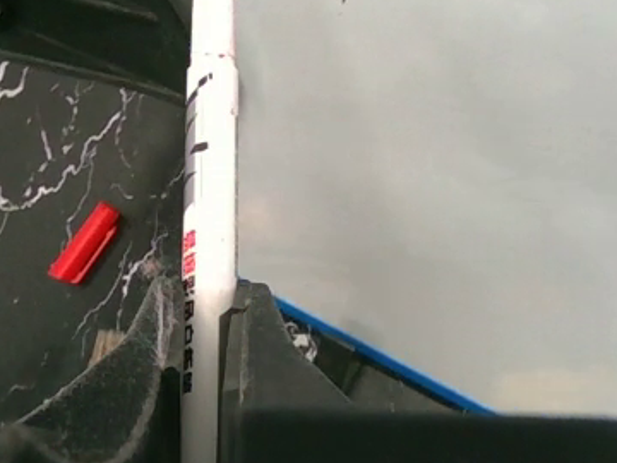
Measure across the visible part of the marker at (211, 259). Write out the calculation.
Physical size ≈ 1.0 cm
Endpoints: (182, 258), (237, 260)
Size in pixels = √((237 − 182)² + (260 − 258)²) = 55 px
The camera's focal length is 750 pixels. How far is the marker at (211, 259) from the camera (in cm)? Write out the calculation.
Depth = focal length × physical size / size in pixels = 750 × 1.0 / 55 = 13.6 cm
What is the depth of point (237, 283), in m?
0.136
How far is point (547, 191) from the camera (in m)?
0.194
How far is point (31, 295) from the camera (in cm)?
35.6
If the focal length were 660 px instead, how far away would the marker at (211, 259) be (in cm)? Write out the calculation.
Depth = focal length × physical size / size in pixels = 660 × 1.0 / 55 = 12.0 cm
